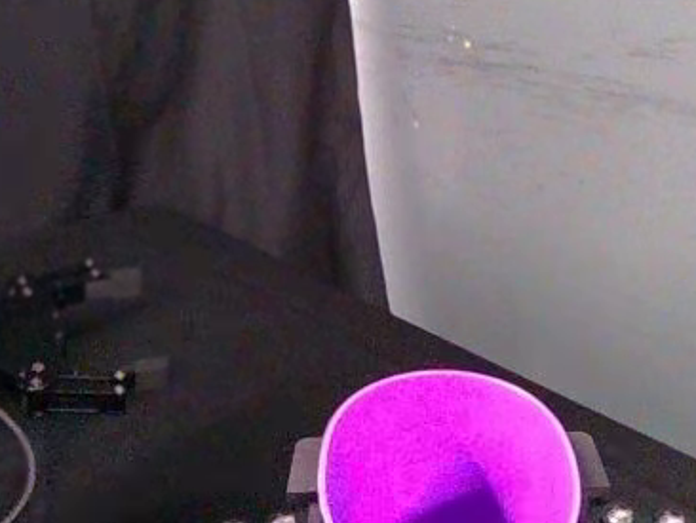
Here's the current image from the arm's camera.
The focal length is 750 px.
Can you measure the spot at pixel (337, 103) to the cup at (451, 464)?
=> 30.6 inches
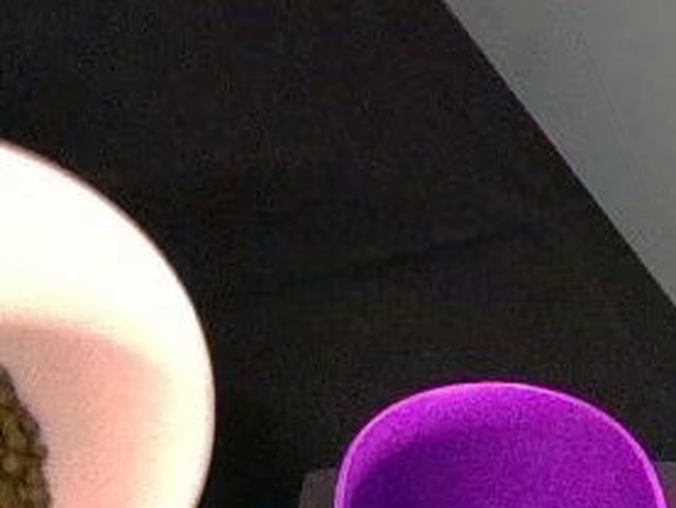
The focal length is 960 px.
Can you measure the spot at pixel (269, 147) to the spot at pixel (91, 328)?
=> 6.5 inches
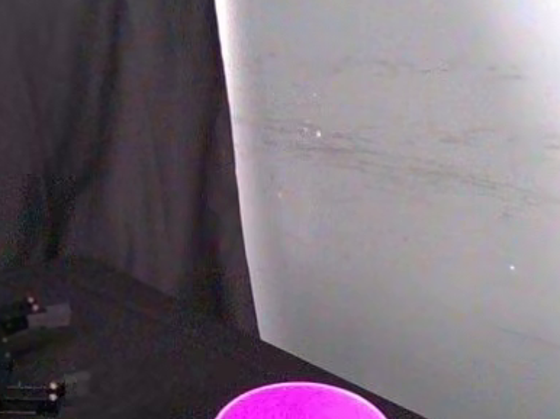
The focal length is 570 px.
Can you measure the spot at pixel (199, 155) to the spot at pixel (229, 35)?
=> 8.3 inches
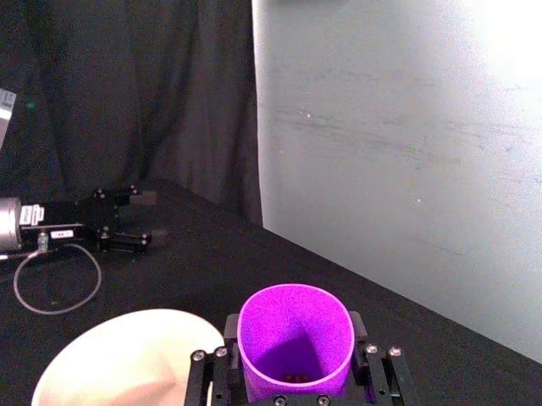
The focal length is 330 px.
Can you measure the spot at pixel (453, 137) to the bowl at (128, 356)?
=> 25.2 inches
